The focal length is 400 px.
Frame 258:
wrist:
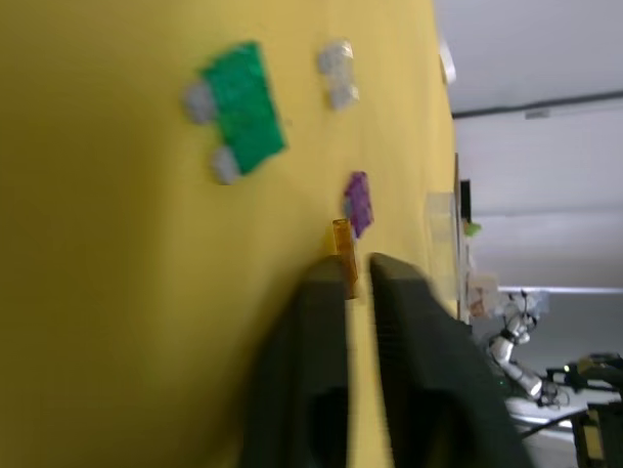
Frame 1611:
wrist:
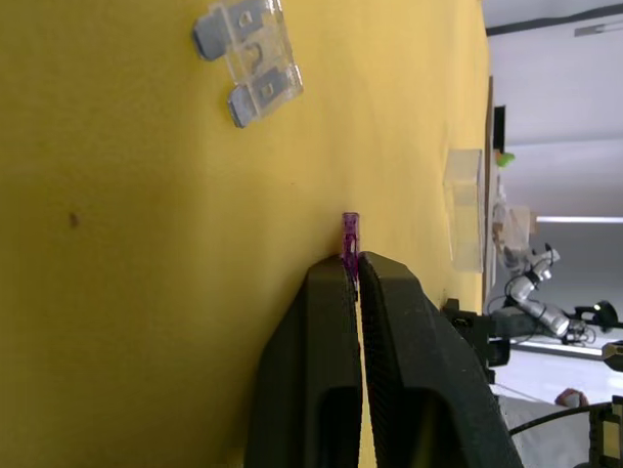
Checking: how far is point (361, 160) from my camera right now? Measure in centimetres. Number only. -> 11.5
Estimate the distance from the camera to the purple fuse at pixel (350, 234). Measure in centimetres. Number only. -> 10.2
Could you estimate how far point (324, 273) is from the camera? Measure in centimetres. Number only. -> 8.6
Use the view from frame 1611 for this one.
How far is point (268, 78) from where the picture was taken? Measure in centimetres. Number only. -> 6.9
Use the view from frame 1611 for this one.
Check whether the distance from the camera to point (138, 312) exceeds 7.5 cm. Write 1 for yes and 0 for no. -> 0
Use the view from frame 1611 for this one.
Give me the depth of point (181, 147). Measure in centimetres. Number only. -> 5.7
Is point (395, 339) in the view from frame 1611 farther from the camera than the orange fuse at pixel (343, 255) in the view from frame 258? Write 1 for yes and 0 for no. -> 0
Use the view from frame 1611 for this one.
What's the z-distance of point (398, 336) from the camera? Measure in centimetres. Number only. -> 6.4
